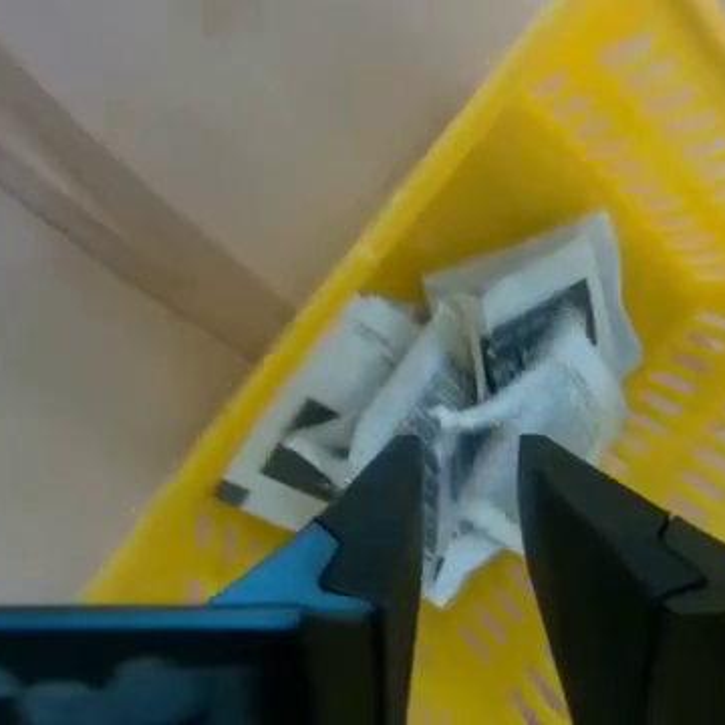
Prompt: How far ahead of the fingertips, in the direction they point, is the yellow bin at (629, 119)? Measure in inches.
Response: About 2.4 inches along the axis.

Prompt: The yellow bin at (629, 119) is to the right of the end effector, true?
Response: yes

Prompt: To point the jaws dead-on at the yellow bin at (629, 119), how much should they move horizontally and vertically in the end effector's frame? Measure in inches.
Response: Move 1.4 inches right and 2.1 inches up.

